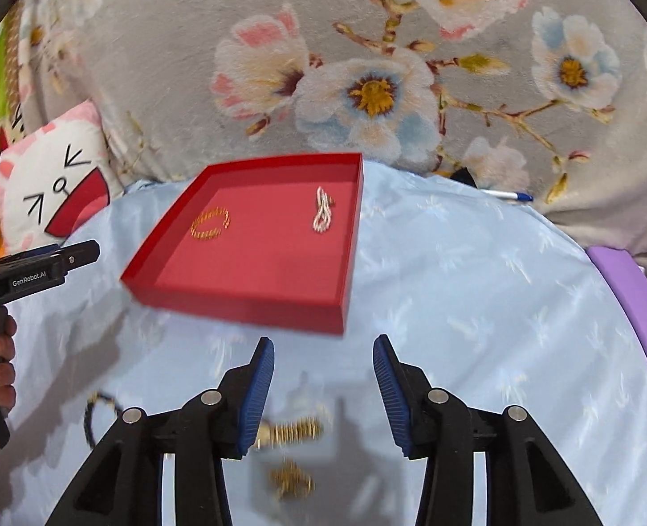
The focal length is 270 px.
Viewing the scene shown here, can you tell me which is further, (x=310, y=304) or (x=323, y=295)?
(x=323, y=295)

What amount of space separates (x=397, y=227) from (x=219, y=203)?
264 mm

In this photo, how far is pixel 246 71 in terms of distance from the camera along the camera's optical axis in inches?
13.41

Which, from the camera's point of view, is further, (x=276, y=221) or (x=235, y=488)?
(x=276, y=221)

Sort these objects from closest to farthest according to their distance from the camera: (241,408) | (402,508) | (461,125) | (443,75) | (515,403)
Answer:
1. (241,408)
2. (402,508)
3. (515,403)
4. (443,75)
5. (461,125)

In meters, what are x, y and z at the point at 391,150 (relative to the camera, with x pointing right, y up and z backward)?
(0.109, 0.182, -0.410)

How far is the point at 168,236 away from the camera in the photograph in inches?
12.64

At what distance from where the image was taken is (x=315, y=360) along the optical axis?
22.0 cm

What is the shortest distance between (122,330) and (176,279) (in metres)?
0.09

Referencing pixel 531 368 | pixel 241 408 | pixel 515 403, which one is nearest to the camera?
pixel 241 408

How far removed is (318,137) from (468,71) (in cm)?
26.2

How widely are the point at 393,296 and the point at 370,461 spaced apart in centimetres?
15.5

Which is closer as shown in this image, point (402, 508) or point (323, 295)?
point (402, 508)

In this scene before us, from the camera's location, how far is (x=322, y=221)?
12.96 inches

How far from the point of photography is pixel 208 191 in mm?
403

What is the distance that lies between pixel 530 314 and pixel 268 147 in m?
0.47

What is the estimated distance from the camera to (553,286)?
253mm

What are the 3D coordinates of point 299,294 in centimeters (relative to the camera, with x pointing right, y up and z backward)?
(-2.4, -3.0, -26.6)

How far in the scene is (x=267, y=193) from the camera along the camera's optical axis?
396mm

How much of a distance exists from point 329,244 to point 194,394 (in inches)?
8.15

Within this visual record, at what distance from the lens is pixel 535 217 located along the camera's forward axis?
1.071 feet

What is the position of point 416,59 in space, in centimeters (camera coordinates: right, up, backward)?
(12.3, 27.3, -28.0)

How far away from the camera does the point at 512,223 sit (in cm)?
30.2
